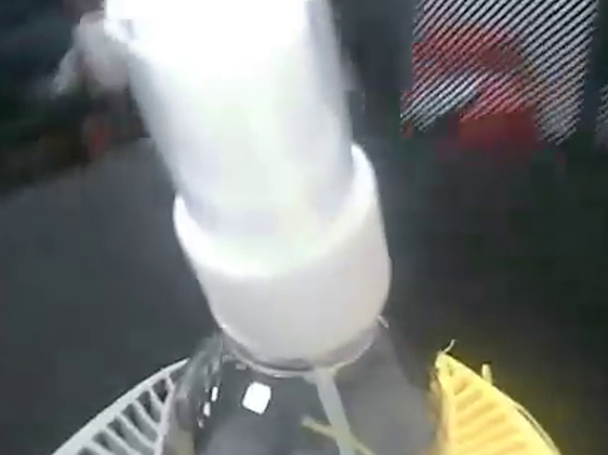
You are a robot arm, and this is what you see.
Now determine: the spot at x=469, y=300 or the spot at x=533, y=163, which is farther from the camera?
spot at x=533, y=163
How far off is the spot at x=537, y=282 from whoever took this picture in centimetres? Leave out the unit.
30.3
Work out whether the spot at x=25, y=446 or the spot at x=501, y=295 is the more distant one.
spot at x=501, y=295
the depth at the spot at x=129, y=380 in centimetres? Leave out the unit.
26.2
Would you say the spot at x=589, y=436 lies more than 39 cm from where the camera is? True or false?
false
